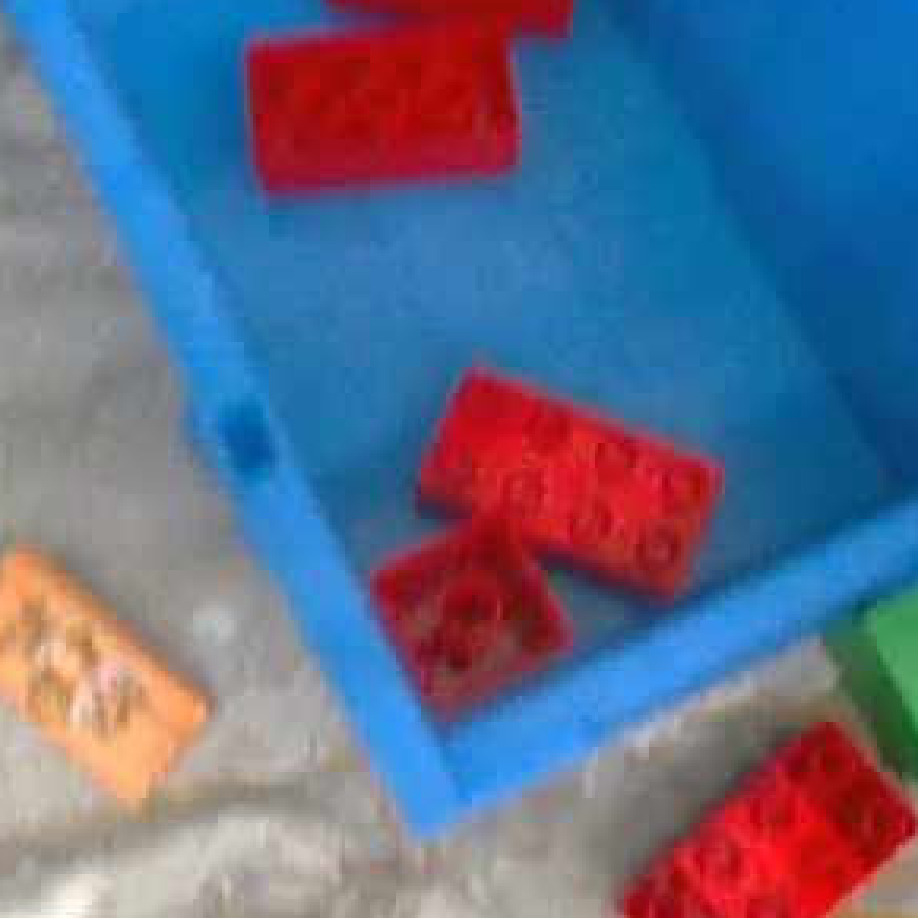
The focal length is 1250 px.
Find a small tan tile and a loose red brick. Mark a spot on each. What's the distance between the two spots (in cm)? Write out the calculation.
Small tan tile: at (74, 679), depth ≈ 28.0 cm
Loose red brick: at (770, 862), depth ≈ 26.6 cm
Difference in the image plane ≈ 15.8 cm
Depth difference = 28.0 − 26.6 = 1.4 cm
Distance = √(difference in the image plane² + depth difference²) = √(15.8² + 1.4²) = 15.9 cm
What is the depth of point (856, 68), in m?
0.240
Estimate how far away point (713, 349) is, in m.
0.308
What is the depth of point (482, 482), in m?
0.281
